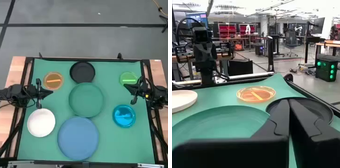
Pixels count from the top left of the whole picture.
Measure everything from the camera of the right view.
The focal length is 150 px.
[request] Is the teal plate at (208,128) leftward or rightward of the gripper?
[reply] With respect to the fingers, the teal plate at (208,128) is located on the left.
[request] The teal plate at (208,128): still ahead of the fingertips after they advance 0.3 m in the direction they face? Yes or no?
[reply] no
